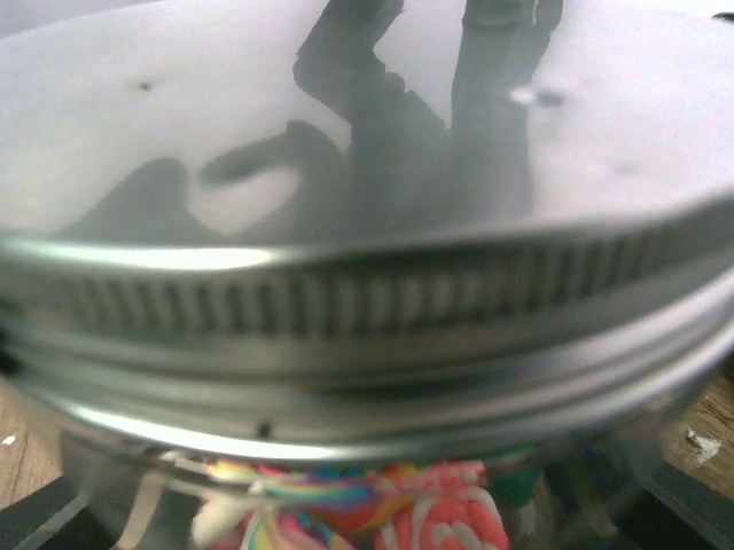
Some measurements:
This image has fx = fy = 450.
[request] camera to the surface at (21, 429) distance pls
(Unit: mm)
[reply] 122mm.
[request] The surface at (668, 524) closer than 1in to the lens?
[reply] Nope.
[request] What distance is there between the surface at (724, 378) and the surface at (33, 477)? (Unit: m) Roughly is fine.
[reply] 0.20m.
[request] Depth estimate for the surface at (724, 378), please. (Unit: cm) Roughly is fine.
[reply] 14cm.
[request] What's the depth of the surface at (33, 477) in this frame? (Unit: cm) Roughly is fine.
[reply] 11cm.
